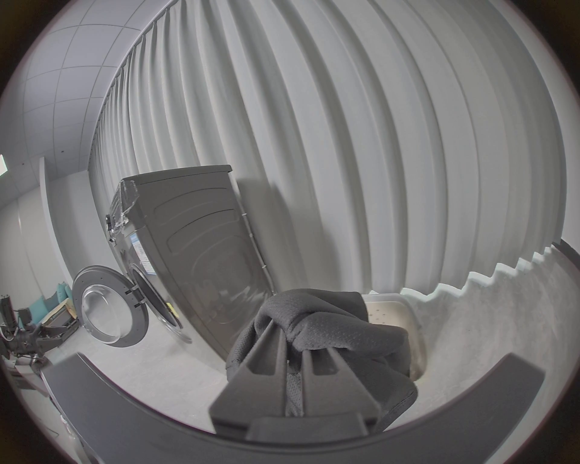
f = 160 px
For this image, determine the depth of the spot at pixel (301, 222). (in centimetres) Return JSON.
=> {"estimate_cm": 71.7}
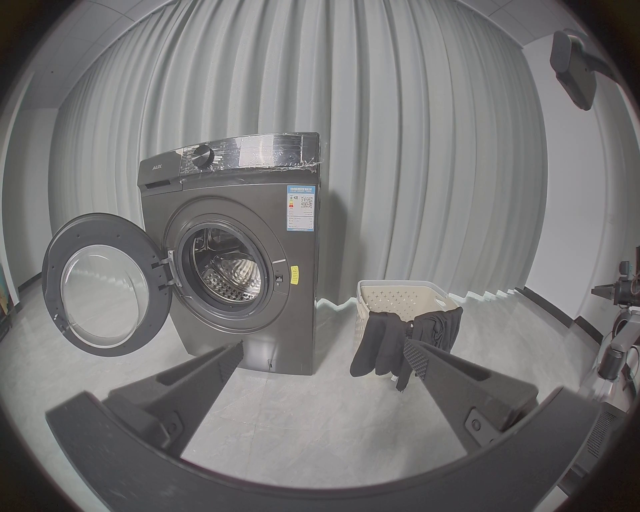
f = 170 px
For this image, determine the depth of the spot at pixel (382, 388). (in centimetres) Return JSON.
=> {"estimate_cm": 57.6}
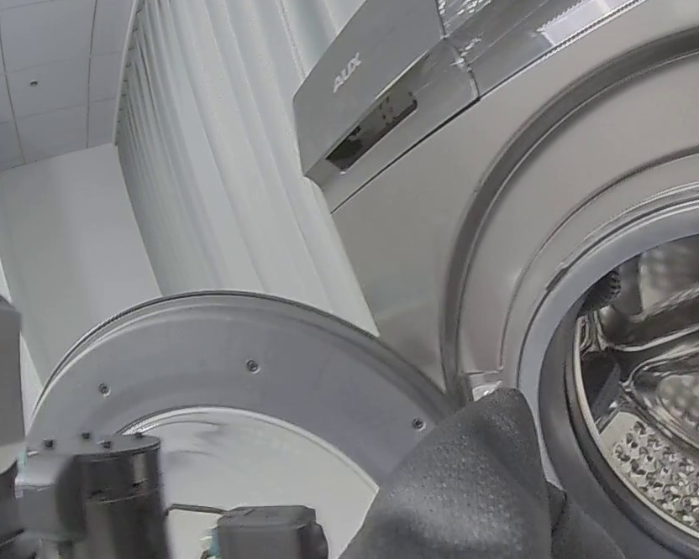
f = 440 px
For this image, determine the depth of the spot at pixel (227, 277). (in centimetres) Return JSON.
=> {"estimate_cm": 230.2}
